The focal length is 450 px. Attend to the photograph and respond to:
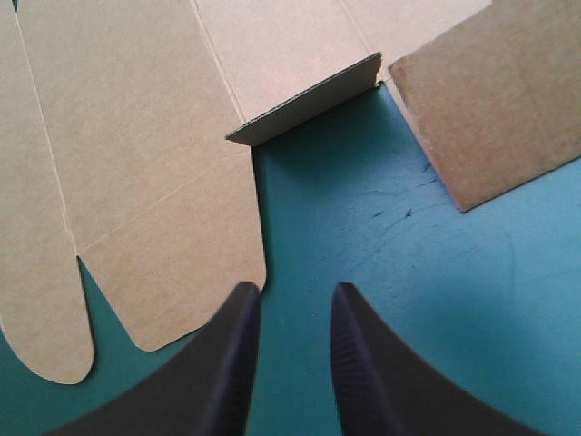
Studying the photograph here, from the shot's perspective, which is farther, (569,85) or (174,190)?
(174,190)

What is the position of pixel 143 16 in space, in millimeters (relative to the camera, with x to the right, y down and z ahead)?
(-128, -158, 398)

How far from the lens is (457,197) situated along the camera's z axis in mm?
263

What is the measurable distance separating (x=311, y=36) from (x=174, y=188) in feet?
0.505

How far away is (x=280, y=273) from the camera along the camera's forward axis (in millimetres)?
302

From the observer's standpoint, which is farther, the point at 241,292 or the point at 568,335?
the point at 568,335

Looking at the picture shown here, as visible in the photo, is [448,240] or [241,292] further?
[448,240]

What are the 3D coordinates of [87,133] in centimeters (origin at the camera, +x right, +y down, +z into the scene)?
(-17.5, -5.5, 39.1)

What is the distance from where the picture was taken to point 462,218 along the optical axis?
26.7 cm

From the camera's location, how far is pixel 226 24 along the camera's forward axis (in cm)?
36.5

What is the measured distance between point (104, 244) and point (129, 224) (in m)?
0.027

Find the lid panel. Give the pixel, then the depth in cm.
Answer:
[136, 136], 37.1 cm

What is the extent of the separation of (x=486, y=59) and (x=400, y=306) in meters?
0.145

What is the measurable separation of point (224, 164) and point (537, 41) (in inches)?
8.25

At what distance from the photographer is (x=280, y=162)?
319 mm

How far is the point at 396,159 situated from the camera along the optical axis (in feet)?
0.950

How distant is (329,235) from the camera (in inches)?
11.61

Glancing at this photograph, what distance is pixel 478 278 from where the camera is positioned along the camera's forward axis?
257mm
